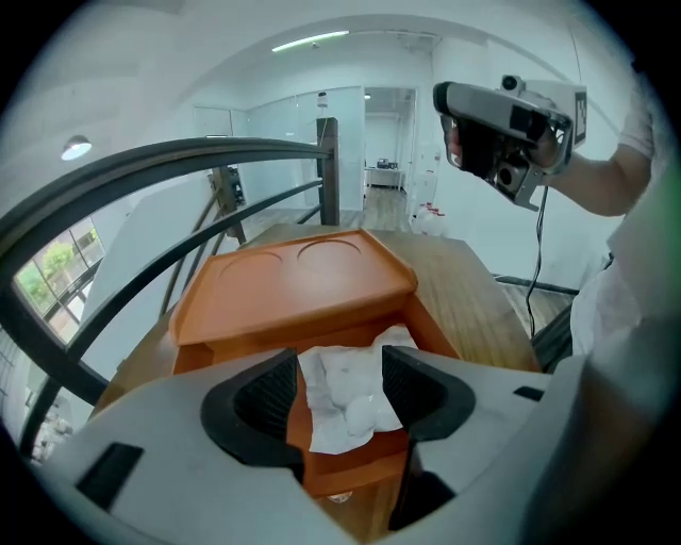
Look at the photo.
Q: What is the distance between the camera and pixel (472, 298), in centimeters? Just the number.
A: 23.2
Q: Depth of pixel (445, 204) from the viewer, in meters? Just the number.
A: 1.784
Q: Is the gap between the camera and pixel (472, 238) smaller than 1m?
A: No.
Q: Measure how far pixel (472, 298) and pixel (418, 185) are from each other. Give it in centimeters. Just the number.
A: 275.4
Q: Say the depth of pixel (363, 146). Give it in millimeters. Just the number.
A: 3075
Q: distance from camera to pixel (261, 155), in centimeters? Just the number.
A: 46.3
